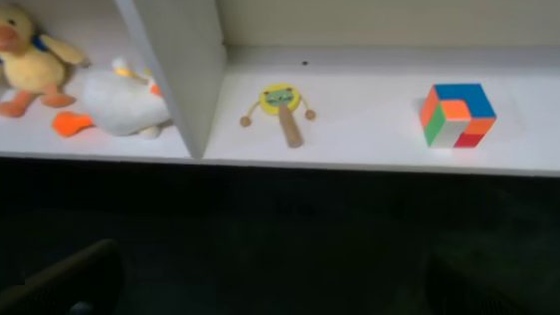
(1) Quick one: fingertip distance to the small wooden rattle toy?
Solution: 322 millimeters
(2) Tell me which way, left or right, the TCP should go for the multicoloured plastic puzzle cube.
Solution: right
